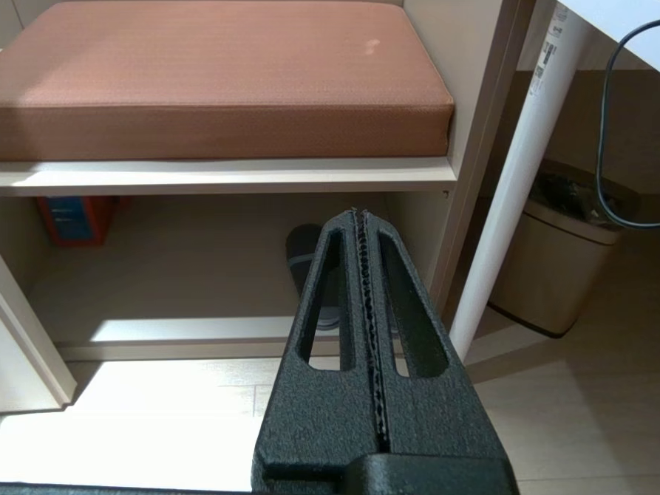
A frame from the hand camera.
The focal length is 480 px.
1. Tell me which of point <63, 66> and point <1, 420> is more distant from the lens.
Point <1, 420>.
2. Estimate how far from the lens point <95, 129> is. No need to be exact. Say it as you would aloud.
Sixty-four centimetres.
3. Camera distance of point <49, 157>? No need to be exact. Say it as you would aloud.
Sixty-six centimetres.
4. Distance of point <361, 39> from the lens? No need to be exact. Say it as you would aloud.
Eighty centimetres.
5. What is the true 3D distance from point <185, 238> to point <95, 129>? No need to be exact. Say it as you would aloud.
Forty-six centimetres.
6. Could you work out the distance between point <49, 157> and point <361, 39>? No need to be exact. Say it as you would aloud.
Fifty-two centimetres.
